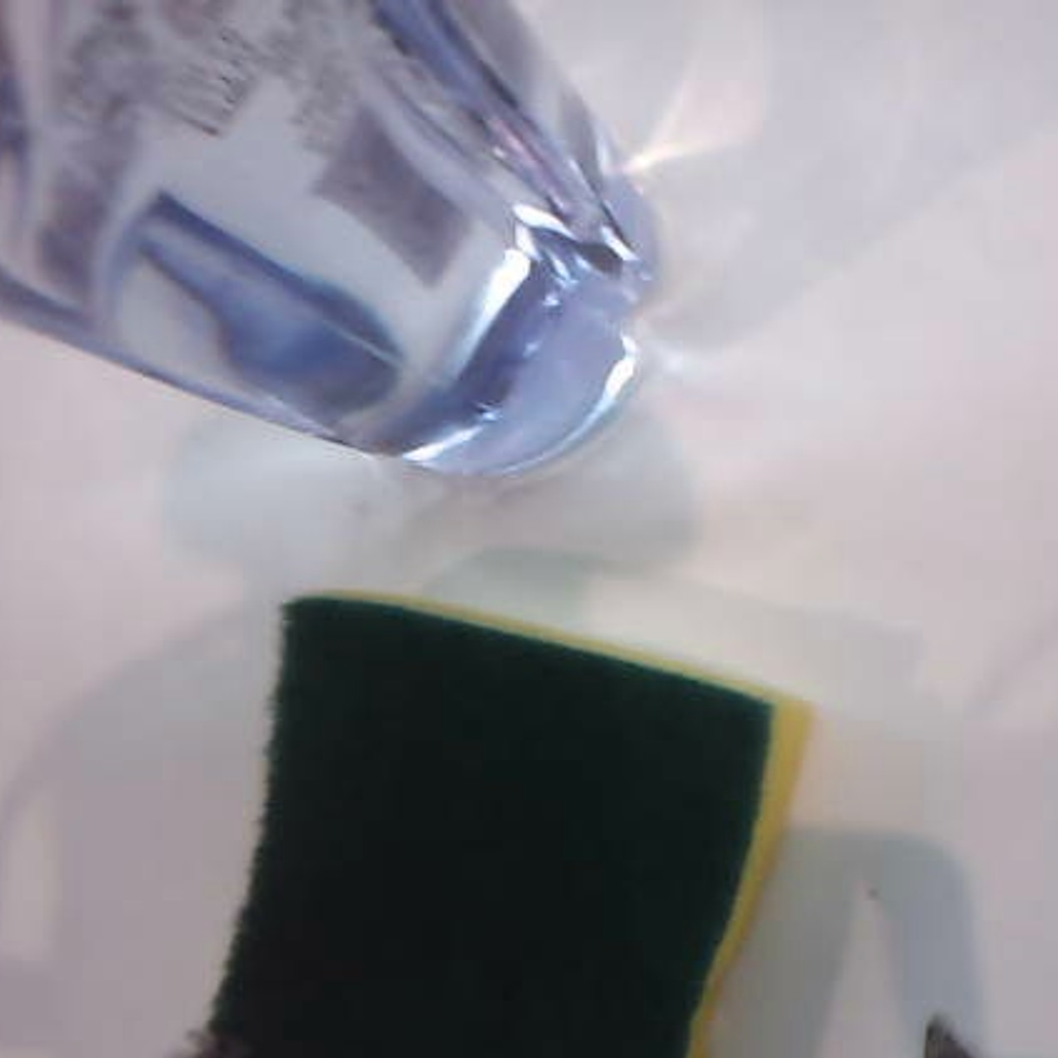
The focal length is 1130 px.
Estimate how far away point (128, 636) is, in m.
0.197
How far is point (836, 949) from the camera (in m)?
0.164
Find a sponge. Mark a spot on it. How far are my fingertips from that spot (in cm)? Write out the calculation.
Where the fingertips would meet: pixel (591, 1039), depth ≈ 9.6 cm
Sponge: pixel (518, 831), depth ≈ 15.0 cm
Ahead = object depth - fingertip depth = 15.0 - 9.6 = 5.4 cm
Right of the fingertips ≈ -1.5 cm
Down from the fingertips ≈ -0.6 cm
Straight-line distance = √(ahead² + right² + down²) = √(5.4² + (-1.5)² + (-0.6)²) = 5.6 cm
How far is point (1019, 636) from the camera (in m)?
0.160
